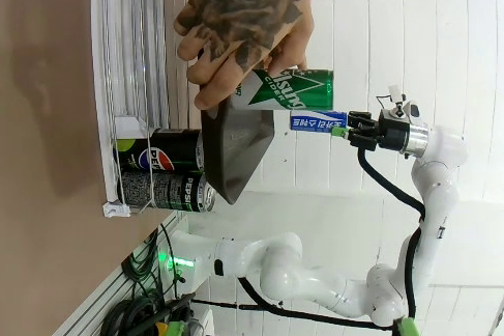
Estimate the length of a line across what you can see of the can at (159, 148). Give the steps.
Actual size ≈ 5.4 cm
Edges: (159, 130), (159, 170)
Apparent size = 170 - 130 = 40 px
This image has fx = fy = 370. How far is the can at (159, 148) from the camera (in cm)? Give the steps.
Depth = focal length * actual size / apparent size = 370 * 5.4 / 40 = 50.0 cm
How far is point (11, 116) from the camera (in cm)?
32.2
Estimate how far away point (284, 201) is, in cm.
202.2
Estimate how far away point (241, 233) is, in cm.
211.9
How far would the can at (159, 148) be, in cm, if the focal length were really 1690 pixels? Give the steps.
Depth = focal length * actual size / apparent size = 1690 * 5.4 / 40 = 228.2 cm
